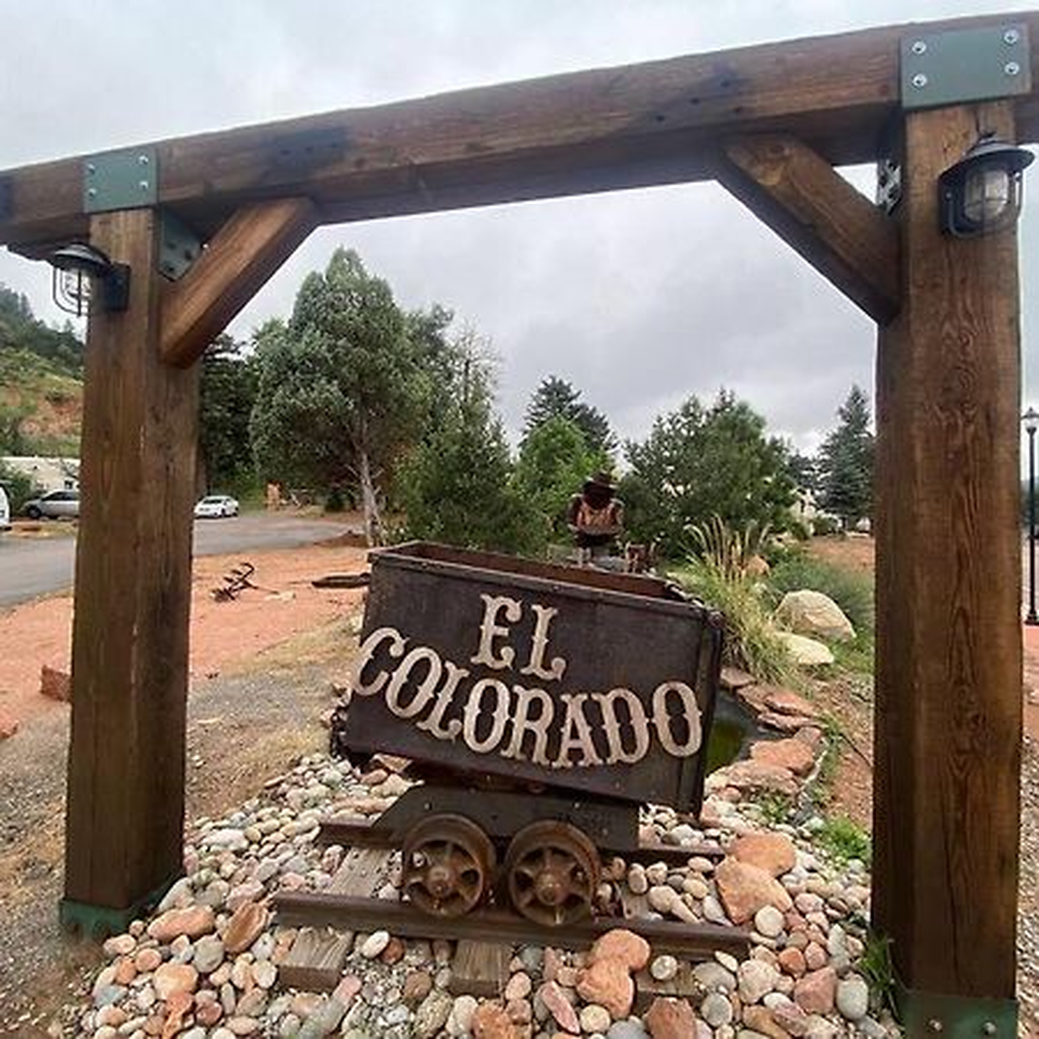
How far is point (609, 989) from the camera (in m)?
1.517
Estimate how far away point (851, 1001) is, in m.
1.501
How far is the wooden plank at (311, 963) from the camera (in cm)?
158.8
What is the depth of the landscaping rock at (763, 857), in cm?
203.1
